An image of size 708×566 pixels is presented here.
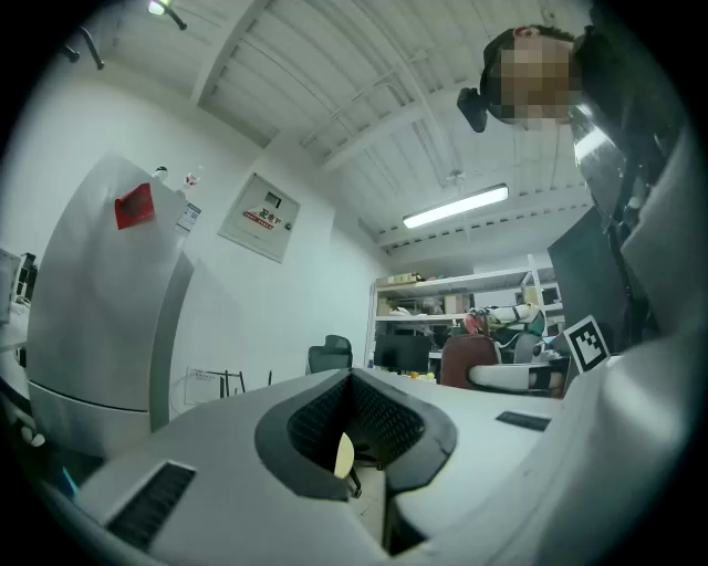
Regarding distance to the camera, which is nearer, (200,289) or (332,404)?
(332,404)

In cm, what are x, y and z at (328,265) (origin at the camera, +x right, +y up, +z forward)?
(-28.4, 20.1, 178.5)

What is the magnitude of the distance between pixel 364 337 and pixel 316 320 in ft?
2.730

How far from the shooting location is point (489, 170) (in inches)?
52.97

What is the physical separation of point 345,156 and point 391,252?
1.982m

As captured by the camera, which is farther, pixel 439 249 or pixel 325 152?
pixel 439 249

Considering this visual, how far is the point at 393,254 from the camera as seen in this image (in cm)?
305.3

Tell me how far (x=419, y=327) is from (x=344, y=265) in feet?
4.895

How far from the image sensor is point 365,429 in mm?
70

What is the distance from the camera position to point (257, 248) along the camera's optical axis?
1.003 meters

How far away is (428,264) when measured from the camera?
9.181 ft

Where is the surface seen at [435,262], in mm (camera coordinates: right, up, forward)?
(1402, 380, 2719)

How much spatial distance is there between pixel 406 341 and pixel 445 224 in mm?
1774

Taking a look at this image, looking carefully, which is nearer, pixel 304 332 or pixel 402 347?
pixel 304 332

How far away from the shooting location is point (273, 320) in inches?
41.09

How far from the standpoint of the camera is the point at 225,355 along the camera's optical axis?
2.528 feet

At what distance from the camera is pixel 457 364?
18.3 centimetres

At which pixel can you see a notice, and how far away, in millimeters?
(263,217), 1052 millimeters
